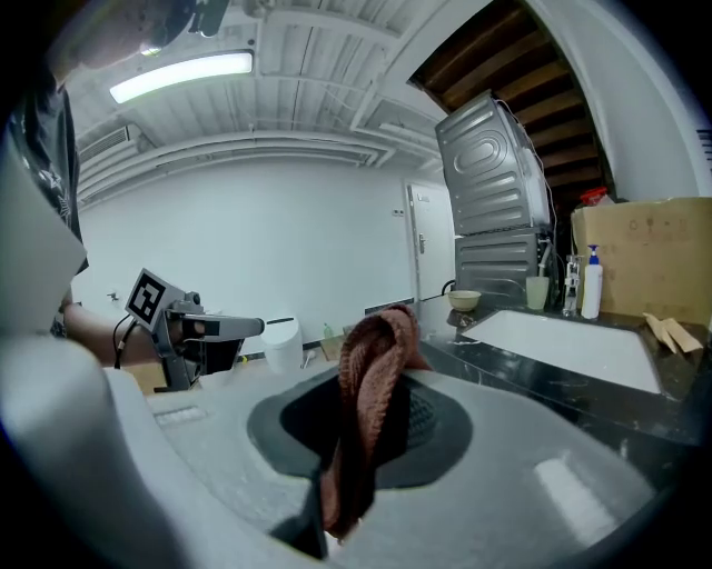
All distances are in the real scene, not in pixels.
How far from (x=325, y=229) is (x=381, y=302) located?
1329mm

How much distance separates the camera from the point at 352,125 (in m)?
1.470

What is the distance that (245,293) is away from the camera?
1765mm

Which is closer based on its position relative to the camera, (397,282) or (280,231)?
(280,231)

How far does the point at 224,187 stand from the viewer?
1.579 m

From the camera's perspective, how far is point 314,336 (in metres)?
2.128

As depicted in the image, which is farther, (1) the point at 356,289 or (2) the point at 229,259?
(1) the point at 356,289

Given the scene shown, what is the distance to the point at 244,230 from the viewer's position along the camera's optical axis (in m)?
1.723

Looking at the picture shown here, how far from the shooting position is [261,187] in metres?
1.762

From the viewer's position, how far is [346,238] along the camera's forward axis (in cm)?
223.2

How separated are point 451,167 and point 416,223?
1.788 meters

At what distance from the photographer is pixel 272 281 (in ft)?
6.185

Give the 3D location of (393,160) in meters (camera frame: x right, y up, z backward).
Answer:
(0.560, 1.957, -2.409)

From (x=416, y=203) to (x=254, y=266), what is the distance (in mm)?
2620

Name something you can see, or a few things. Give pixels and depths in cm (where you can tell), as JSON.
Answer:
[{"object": "cloth", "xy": [364, 411]}, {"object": "bowl", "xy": [464, 299], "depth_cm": 48.7}]

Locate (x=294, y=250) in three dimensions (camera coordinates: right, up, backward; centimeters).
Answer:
(-79.7, 35.3, -197.3)

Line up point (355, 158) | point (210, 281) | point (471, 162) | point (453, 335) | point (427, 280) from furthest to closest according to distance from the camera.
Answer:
point (427, 280), point (355, 158), point (210, 281), point (471, 162), point (453, 335)

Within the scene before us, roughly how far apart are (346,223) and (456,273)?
1610 millimetres
